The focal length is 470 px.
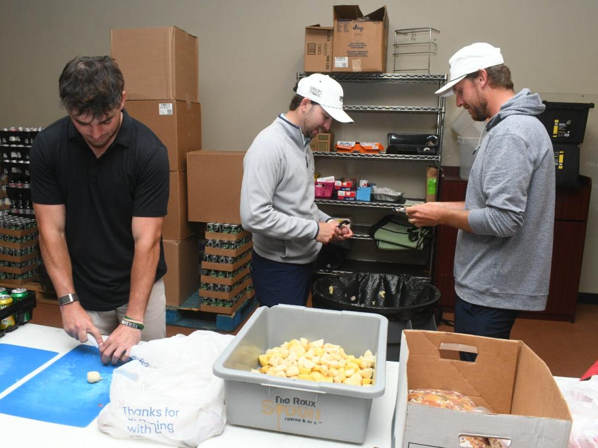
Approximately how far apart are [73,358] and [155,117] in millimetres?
2106

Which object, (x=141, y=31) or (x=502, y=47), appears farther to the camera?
(x=502, y=47)

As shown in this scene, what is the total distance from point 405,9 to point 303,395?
11.1ft

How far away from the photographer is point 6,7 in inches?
163

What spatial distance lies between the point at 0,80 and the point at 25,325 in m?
3.65

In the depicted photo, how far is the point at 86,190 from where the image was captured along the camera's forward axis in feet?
5.05

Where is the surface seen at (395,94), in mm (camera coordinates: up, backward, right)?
(1019, -3741, 753)

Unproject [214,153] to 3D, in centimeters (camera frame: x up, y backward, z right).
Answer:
(47, -319, -57)

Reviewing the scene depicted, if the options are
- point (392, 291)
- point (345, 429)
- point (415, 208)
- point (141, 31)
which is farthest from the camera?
point (141, 31)

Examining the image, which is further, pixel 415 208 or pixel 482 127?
pixel 482 127

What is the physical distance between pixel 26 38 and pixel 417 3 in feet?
11.1

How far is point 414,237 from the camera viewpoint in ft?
11.5

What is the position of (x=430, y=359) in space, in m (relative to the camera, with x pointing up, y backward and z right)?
(-0.32, -1.14, 0.31)

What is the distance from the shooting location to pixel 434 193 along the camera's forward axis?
348 centimetres

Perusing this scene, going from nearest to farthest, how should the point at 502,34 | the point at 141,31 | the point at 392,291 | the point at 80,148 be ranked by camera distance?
1. the point at 80,148
2. the point at 392,291
3. the point at 141,31
4. the point at 502,34

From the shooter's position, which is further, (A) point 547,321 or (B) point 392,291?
(A) point 547,321

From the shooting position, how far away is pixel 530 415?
1.02m

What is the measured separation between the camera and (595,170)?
3.70 m

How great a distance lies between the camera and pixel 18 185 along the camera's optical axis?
12.1ft

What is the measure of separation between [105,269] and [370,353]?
0.94 m

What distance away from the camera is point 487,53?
5.58 feet

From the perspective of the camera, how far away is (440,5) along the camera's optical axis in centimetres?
358

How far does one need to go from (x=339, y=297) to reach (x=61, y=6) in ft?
11.7
